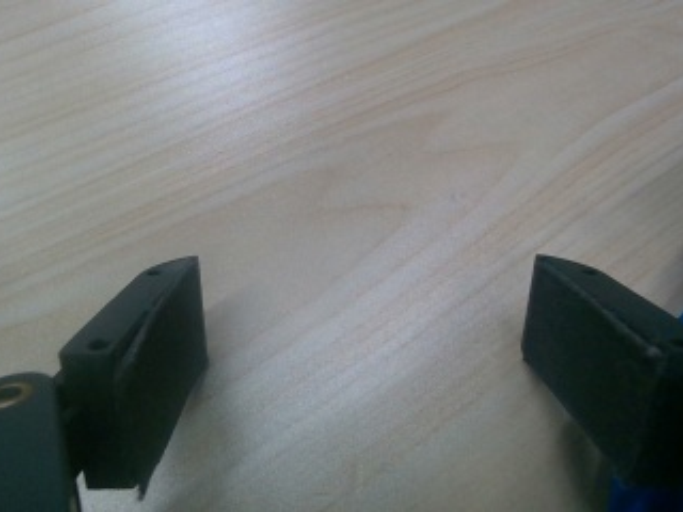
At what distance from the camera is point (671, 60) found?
0.16m

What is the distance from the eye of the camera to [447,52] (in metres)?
0.16

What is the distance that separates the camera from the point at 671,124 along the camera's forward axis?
14.6 centimetres

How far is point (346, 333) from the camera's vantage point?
108 millimetres

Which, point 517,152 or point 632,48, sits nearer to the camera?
point 517,152

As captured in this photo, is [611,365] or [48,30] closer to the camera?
[611,365]

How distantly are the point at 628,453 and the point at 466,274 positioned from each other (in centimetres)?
5.5

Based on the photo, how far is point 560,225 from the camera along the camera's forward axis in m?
0.13

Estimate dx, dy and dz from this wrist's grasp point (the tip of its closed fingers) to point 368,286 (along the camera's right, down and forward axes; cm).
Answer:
(0.2, 0.0, 0.0)

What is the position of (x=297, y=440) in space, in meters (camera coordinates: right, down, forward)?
(-0.009, 0.038, 0.096)

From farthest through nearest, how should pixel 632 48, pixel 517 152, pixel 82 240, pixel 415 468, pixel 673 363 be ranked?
pixel 632 48 > pixel 517 152 > pixel 82 240 > pixel 415 468 > pixel 673 363

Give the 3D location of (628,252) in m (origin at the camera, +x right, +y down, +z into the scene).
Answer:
(0.074, -0.001, 0.122)

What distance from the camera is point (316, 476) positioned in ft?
0.30

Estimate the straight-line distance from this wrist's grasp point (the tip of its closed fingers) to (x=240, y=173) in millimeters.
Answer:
47

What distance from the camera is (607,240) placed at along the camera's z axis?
0.12 m

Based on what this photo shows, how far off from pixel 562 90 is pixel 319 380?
0.12m

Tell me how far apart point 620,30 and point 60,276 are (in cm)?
19.7

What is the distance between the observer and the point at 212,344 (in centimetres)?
10.4

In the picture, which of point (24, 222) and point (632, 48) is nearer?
point (24, 222)

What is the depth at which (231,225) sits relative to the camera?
121mm

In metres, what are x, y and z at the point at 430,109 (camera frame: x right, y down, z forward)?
(0.027, -0.045, 0.145)

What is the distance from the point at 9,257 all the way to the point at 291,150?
0.08 meters

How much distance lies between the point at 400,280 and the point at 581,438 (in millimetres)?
51

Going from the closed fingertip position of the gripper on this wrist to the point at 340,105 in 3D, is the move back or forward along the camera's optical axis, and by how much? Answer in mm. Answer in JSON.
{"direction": "forward", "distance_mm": 30}

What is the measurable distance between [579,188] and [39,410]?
13.4 centimetres

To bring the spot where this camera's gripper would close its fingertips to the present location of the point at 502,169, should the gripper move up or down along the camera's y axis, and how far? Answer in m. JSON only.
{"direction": "up", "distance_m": 0.032}

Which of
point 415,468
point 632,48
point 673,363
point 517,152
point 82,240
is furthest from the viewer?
point 632,48
